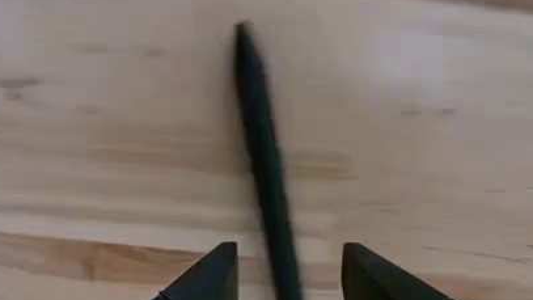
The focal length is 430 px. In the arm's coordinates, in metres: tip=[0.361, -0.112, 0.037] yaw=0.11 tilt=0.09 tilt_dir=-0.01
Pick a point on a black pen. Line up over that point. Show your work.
Black pen: at (270, 207)
Where the gripper would land: (278, 211)
Offset right in the image ≈ -0.002 m
Offset up in the image ≈ 0.001 m
Image right, in the arm's axes = (cos(yaw), sin(yaw)) = (cos(0.11), sin(0.11)) = (0.994, 0.110)
Image up, in the arm's axes = (-sin(yaw), cos(yaw)) = (-0.110, 0.994)
Move = offset right · image right + offset up · image up = -0.002 · (0.994, 0.110) + 0.001 · (-0.110, 0.994) = (-0.002, 0.001) m
New position = tip + move = (0.361, -0.112) + (-0.002, 0.001) = (0.359, -0.111) m
Distance to move = √((-0.002)² + 0.001²) = 0.002 m
Lined up already (within 0.02 m)? 0.002 < 0.02, so yes
